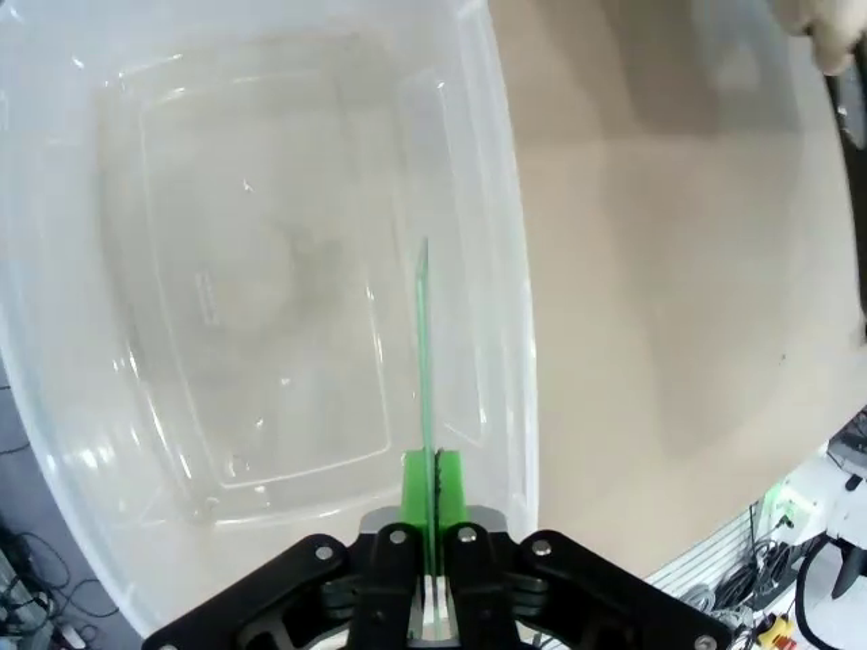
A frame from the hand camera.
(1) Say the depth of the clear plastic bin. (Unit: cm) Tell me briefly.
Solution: Roughly 24.1 centimetres.
